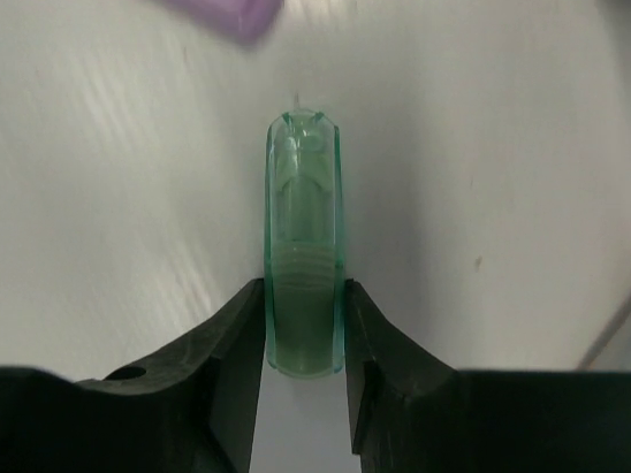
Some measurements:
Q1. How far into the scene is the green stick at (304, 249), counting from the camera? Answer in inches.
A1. About 5.2 inches

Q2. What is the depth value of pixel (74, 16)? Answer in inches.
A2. About 4.7 inches

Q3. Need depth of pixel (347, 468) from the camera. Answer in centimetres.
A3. About 17.9 centimetres

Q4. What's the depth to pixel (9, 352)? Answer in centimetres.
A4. About 16.0 centimetres

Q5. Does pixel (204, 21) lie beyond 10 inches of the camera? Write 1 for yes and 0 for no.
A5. 0

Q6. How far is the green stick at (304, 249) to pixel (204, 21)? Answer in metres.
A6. About 0.068 metres

